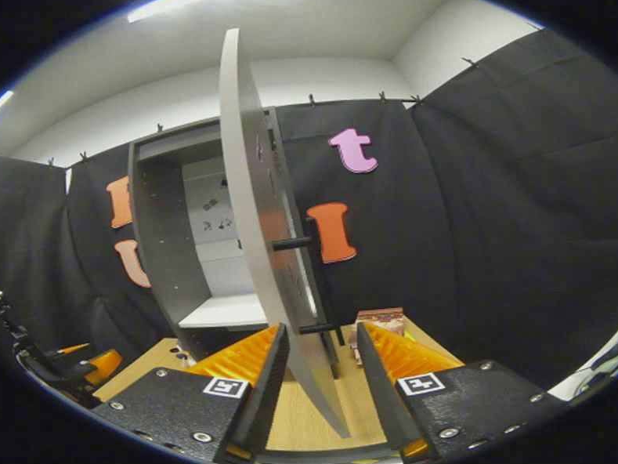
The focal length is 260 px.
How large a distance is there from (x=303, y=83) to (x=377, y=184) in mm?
1178

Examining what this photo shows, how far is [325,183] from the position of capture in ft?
3.601

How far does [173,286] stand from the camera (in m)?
0.672

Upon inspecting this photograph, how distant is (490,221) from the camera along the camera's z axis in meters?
0.913

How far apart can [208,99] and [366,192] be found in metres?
1.394

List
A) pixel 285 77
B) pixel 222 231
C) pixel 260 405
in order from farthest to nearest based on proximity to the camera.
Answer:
1. pixel 285 77
2. pixel 222 231
3. pixel 260 405

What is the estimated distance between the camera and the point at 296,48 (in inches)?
58.13

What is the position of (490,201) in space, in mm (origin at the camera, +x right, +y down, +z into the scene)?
(814, -154, 897)

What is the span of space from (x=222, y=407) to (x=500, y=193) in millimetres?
1191

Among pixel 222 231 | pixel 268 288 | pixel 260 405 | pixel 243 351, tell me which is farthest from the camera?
pixel 222 231

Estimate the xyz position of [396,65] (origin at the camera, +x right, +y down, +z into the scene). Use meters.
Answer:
(0.757, -1.665, 1.628)

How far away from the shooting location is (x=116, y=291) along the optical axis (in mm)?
1034

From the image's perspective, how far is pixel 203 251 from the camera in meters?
0.917

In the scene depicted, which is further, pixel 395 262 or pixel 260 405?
pixel 395 262

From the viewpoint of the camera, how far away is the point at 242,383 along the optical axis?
0.242 feet

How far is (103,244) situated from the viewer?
3.338 feet

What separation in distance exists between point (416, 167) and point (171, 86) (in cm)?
190.7

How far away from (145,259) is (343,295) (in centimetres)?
86.2

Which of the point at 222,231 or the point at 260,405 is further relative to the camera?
the point at 222,231

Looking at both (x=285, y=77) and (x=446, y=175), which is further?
(x=285, y=77)

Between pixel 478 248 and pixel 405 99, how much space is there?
97.8cm

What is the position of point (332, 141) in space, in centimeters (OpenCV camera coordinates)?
(10.8, -48.3, 110.0)

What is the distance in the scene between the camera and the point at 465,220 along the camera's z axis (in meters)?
1.038
